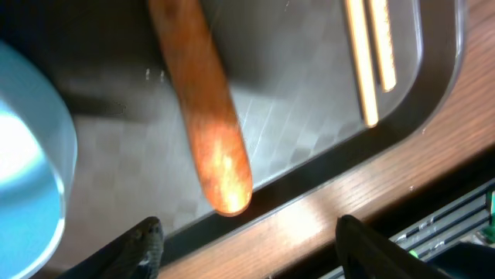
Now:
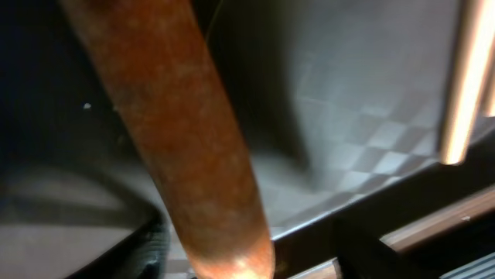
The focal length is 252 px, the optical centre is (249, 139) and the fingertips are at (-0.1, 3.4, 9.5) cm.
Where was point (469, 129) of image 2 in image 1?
[376, 99]
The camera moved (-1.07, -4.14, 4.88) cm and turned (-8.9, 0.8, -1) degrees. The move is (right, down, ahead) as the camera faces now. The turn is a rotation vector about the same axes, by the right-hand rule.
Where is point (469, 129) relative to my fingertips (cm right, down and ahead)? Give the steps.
In image 1: (376, 99)
Lens distortion: small
With the camera's turn undone = (376, 99) rotated by (8.9, -0.8, 1) degrees = (377, 60)
Disparity in x = 377 - 469 = -92 px
Pixels from centre = 377 - 249 = 128 px
Depth = (focal length * move right - pixels from centre * move ahead) / disparity = (252 * (-1.07) - 128 * 4.88) / (-92) = (-269.64 - 624.64) / (-92) = -894.28 / (-92) = 9.7 cm
Right of the camera = (x - centre x) * depth / focal length = (469 - 249) * 9.7 / 252 = 8.5 cm
Down from the camera = (y - centre y) * depth / focal length = (129 - 139) * 9.7 / 252 = -0.4 cm
Offset = (right, down, depth) - fingertips = (8.5, -0.4, 9.7) - (-0.1, 3.4, 9.5) = (8.6, -3.8, 0.2) cm
Would the fingertips close on that exact spot? no
